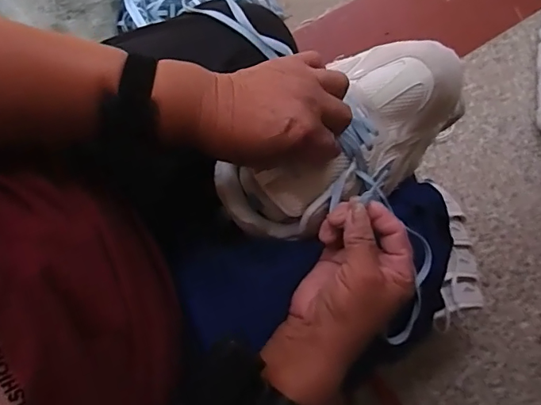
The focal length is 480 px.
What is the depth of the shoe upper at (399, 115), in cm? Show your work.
Edges: (241, 230), (450, 48)
Real span ≈ 24.1 cm
Span in pixels = √((450 − 241)² + (230 − 48)²) = 277 px
Distance from the camera = focal length × real span ÷ span in pixels = 480 × 24.1 ÷ 277 = 41.8 cm
